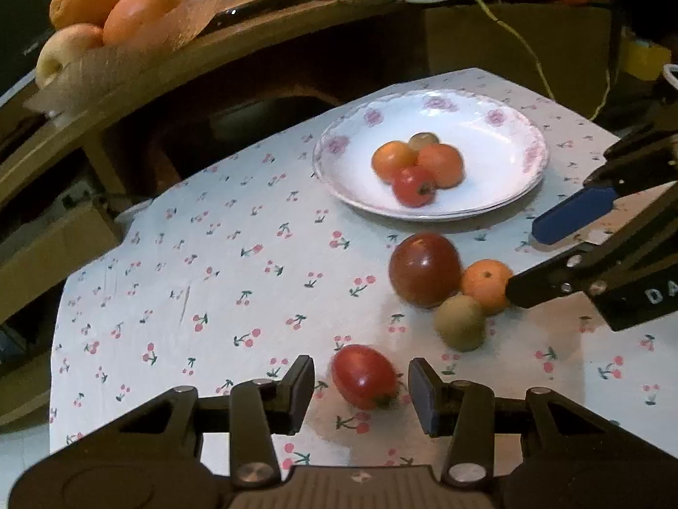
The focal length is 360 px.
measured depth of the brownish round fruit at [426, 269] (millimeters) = 186
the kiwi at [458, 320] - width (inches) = 1.0
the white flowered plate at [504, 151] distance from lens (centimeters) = 27.0
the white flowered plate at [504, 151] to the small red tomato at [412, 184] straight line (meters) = 0.101
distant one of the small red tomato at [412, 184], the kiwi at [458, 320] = small red tomato
